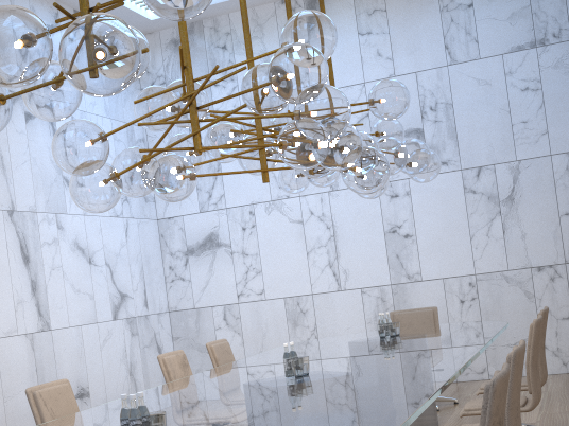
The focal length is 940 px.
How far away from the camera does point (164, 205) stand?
12.6m

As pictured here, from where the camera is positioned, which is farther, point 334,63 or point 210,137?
point 334,63

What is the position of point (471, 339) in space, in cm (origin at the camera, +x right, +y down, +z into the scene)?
(138, 94, 706)

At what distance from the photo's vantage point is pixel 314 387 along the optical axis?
511 centimetres

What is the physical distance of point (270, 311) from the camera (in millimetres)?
12066

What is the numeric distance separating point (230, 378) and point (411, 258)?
572 cm

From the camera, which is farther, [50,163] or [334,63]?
[334,63]

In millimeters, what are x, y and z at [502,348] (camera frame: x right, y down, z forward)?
(2542, 1591, 11208)

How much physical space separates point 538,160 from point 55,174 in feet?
18.0

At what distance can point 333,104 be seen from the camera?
467cm

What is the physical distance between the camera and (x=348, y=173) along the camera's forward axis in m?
5.51

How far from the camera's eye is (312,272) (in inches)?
469

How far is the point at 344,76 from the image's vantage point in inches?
468

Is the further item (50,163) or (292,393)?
(50,163)

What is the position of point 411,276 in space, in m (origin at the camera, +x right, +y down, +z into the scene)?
(1.53, 0.77, 11.55)

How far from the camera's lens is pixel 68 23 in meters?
3.64

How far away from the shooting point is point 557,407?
8.67m

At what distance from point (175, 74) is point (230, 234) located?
7.44ft

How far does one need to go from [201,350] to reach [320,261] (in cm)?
201

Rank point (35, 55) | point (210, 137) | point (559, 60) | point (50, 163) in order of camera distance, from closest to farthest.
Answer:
point (35, 55) < point (210, 137) < point (50, 163) < point (559, 60)

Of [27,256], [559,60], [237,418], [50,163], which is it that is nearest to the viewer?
[237,418]

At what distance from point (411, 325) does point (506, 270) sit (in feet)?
6.27

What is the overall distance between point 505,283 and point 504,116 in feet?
6.39
